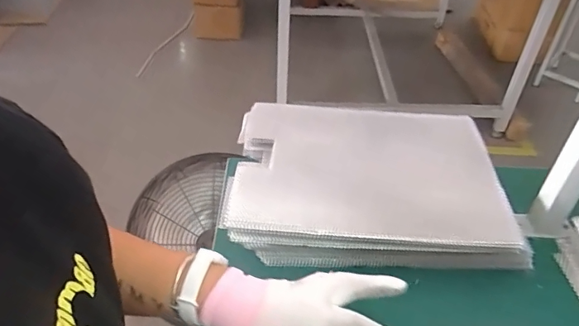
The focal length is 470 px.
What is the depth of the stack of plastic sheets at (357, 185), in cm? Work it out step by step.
Endpoints: (218, 226), (528, 244)
Actual span: about 42.4 cm
Apparent span = sqrt((528 - 218)^2 + (244 - 226)^2) = 311 px
Distance from the camera = focal length * actual span / apparent span = 470 * 42.4 / 311 = 64.1 cm
